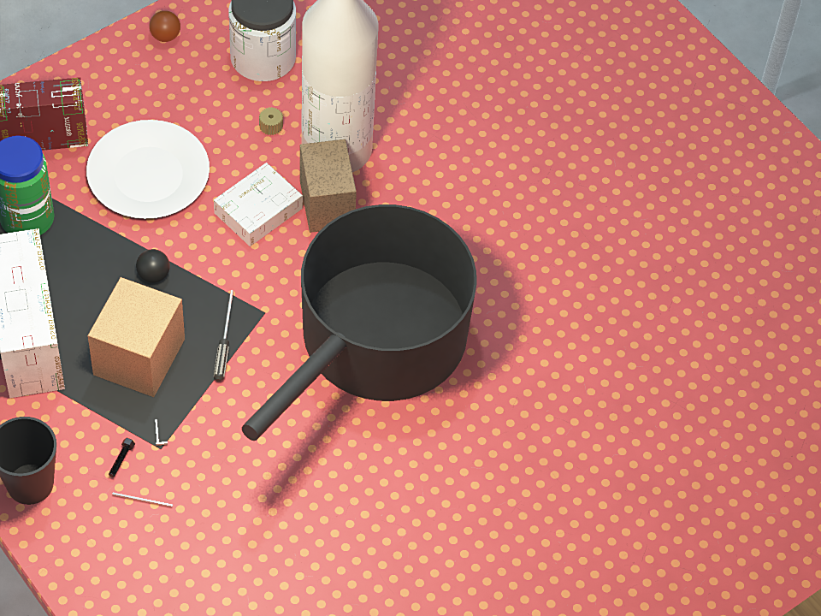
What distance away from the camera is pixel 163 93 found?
2.79 meters

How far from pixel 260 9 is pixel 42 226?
37.8cm

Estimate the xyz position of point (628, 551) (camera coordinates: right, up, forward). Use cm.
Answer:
(24.2, -27.1, 247.4)

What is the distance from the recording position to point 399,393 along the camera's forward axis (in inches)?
100.45

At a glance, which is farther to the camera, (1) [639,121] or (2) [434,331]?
(1) [639,121]

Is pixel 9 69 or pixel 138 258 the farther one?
pixel 9 69

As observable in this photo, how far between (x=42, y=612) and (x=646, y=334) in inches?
43.39

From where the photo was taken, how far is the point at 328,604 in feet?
7.95

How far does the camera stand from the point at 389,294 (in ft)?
8.66

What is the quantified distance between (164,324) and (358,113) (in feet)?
1.18

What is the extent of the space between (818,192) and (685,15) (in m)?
0.32

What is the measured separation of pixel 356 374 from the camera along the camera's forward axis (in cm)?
252.4

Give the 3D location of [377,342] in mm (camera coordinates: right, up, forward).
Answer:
(-39, -41, 2603)

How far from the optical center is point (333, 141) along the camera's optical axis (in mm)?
2670

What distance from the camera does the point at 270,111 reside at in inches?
108.68

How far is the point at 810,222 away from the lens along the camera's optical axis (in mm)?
2730
